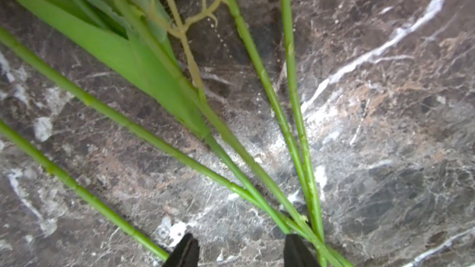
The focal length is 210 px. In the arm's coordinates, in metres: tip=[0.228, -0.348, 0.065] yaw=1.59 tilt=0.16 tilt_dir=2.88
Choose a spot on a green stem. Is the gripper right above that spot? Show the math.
Green stem: pixel (44, 163)
Where the gripper would land: (238, 180)
Gap right in the picture: about -0.124 m
Gap up in the picture: about 0.016 m
Picture right, in the arm's axes = (cos(yaw), sin(yaw)) = (cos(1.59), sin(1.59)) = (-0.019, 1.000)
Picture up, in the arm's axes = (-sin(yaw), cos(yaw)) = (-1.000, -0.019)
Move = gap right * picture right + gap up * picture up = -0.124 * (-0.019, 1.000) + 0.016 * (-1.000, -0.019) = (-0.014, -0.124) m
New position = tip + move = (0.228, -0.348) + (-0.014, -0.124) = (0.214, -0.472) m
Distance to move = sqrt((-0.014)^2 + (-0.124)^2) = 0.125 m
Lined up (within 0.02 m)? 0.125 >= 0.02, so no
